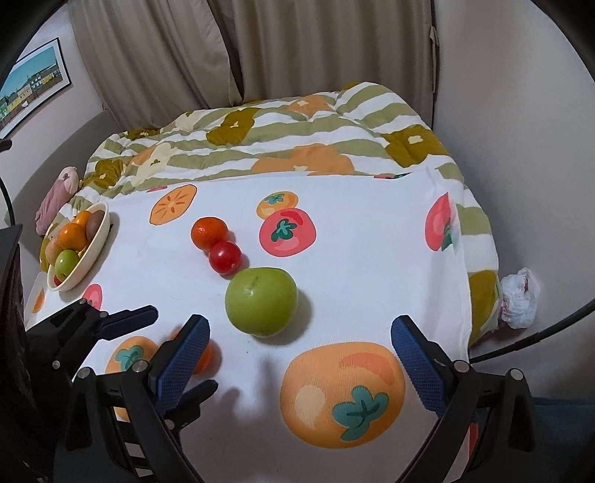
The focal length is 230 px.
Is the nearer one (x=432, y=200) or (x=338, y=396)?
(x=338, y=396)

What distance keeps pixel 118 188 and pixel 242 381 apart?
1.09 metres

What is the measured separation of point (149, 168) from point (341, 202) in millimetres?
950

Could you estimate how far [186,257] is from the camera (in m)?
0.23

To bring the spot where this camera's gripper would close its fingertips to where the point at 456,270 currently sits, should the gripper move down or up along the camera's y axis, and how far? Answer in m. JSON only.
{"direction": "up", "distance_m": 0.025}

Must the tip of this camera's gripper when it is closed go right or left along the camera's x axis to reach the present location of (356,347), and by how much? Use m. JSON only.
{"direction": "right", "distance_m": 0.042}

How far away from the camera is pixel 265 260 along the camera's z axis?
214mm

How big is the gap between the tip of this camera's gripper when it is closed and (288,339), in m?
0.05

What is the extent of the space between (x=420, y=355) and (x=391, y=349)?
3.15 inches

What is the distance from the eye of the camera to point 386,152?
56.7 cm

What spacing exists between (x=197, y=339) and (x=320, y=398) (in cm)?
9.8

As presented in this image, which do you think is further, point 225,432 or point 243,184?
point 243,184

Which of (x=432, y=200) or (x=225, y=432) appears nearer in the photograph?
(x=225, y=432)

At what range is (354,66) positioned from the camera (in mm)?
852

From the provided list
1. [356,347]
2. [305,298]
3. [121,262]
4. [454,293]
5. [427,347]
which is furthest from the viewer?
[121,262]

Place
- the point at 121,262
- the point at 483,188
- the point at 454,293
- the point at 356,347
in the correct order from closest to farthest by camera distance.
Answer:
1. the point at 454,293
2. the point at 356,347
3. the point at 121,262
4. the point at 483,188

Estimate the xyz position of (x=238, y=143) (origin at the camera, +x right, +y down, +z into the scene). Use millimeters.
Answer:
(-219, -409, 753)

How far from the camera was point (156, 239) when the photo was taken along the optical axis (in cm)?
26.0

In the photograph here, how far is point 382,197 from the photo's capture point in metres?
0.24

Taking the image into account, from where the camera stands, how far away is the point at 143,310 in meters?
0.15

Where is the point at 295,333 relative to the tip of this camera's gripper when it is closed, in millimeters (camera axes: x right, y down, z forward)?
(-3, 25, 40)

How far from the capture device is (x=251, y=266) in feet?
0.70

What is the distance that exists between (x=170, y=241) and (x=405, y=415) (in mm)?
299

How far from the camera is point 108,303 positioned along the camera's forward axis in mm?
212

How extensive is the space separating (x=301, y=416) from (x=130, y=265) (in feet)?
0.88

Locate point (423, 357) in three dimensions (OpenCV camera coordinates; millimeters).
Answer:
(50, 41, 74)

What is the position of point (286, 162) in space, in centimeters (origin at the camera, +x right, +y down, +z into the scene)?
(-3.4, -26.0, 61.1)
